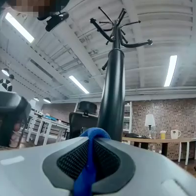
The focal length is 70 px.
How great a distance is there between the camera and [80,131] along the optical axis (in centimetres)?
110.1

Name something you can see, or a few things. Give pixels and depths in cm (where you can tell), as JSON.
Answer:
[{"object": "desk", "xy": [164, 141]}, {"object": "lamp", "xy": [150, 122], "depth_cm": 94.6}]

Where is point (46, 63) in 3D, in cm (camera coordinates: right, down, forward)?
(-218.3, -152.8, 264.8)

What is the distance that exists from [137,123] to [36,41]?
4.82 meters

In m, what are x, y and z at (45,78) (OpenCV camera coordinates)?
(-2.671, -1.003, 3.273)

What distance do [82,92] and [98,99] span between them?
0.98 meters

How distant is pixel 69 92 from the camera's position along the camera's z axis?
4.58 meters

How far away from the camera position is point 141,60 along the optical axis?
73.14 inches

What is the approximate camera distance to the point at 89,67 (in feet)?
7.72

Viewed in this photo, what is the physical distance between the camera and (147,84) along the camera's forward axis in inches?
116.87

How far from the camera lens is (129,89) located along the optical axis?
9.644 ft

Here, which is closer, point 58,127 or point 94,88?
point 58,127

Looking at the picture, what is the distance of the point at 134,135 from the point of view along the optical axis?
1.09 metres

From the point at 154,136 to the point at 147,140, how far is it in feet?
8.53

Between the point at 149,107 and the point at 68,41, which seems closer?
the point at 68,41

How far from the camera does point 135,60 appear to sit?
2175 mm

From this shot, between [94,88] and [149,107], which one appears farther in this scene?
[94,88]

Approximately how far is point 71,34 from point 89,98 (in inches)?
126.59
